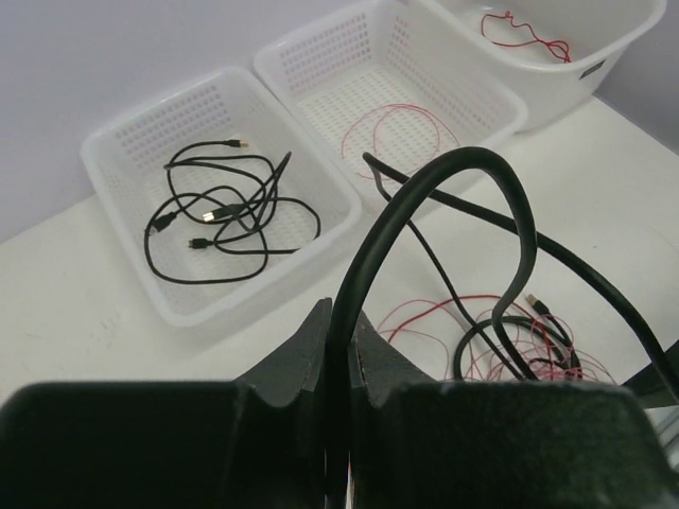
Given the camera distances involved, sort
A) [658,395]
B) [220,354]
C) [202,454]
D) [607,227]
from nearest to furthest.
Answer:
1. [202,454]
2. [658,395]
3. [220,354]
4. [607,227]

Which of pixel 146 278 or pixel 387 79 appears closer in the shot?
pixel 146 278

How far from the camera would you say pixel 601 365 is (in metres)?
0.497

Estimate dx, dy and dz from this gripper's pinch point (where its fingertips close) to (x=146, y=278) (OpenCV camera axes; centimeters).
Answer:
(-22.2, 0.3, 32.6)

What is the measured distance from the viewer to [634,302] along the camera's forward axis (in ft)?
1.742

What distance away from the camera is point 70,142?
1.894 feet

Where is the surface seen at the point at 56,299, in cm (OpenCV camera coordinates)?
(-40.4, 5.5, 58.4)

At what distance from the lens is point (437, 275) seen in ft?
1.855

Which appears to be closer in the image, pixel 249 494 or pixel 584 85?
pixel 249 494

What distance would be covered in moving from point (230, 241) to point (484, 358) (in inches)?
14.80

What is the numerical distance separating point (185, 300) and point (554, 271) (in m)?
0.481

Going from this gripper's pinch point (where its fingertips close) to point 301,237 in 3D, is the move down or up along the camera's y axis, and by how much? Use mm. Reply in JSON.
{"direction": "up", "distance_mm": 52}

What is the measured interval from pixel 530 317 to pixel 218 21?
1.901ft

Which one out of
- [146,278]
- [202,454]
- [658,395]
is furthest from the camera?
[146,278]

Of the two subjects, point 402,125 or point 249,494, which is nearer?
point 249,494

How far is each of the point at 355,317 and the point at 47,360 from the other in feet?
1.982

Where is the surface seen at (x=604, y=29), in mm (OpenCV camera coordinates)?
(423, -374, 663)

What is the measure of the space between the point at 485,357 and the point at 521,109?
0.330 metres

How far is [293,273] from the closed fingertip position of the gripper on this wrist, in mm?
434

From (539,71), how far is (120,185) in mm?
589

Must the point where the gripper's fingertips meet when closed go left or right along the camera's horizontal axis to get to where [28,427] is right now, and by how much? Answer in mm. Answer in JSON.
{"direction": "left", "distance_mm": 23}

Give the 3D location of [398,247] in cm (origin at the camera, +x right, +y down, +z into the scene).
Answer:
(8.0, -1.9, 58.8)

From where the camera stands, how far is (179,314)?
455 mm

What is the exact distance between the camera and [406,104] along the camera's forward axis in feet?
2.304

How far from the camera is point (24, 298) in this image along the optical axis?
0.588 m

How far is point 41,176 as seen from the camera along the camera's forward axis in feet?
1.937

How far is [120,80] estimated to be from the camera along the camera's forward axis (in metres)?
0.554
